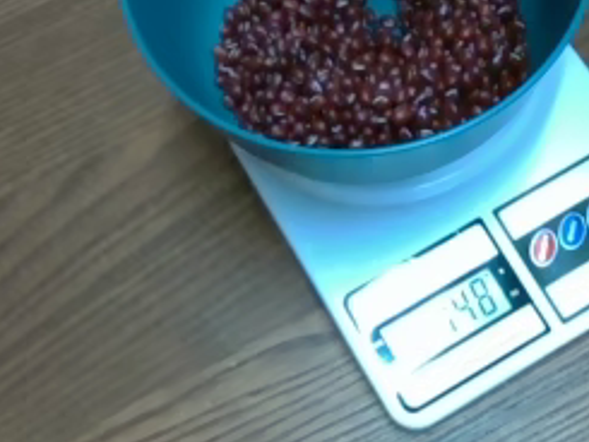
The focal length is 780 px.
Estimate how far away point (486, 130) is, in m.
0.271
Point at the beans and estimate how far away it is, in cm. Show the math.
Location: (361, 32)
Edge pixels: (216, 50), (520, 2)
Size in the image = sqrt((520 - 216)**2 + (50 - 2)**2) = 308 px
Actual size ~ 12.8 cm
Distance = focal length * actual size / size in the image = 780 * 12.8 / 308 = 32.4 cm
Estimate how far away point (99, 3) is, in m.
0.388
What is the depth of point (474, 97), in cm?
31.2
